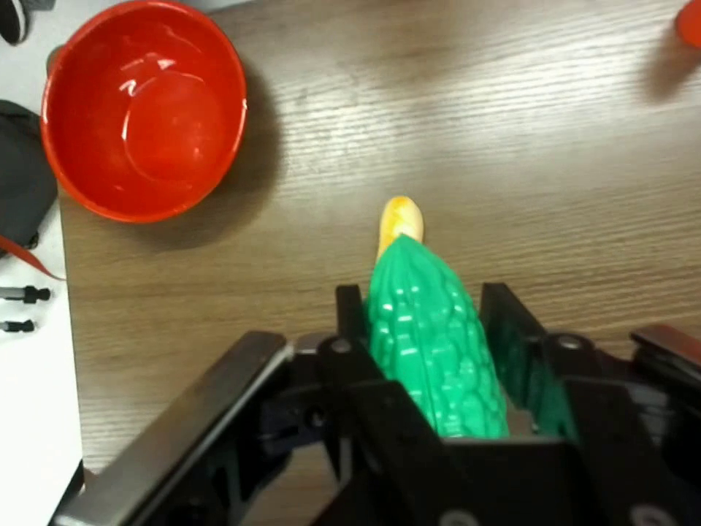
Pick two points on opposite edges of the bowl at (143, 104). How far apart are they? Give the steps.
True size ~ 14.9 cm
Edges: (42, 102), (245, 120)
Apparent size = sqrt((245 - 42)**2 + (120 - 102)**2) = 204 px
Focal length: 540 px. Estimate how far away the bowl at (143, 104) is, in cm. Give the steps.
Depth = focal length * true size / apparent size = 540 * 14.9 / 204 = 39.4 cm
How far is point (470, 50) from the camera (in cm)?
39.0
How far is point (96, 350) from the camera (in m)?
0.439
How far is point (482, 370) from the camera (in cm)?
14.4
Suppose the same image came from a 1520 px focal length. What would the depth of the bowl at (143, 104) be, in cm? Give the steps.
Depth = focal length * true size / apparent size = 1520 * 14.9 / 204 = 111.0 cm
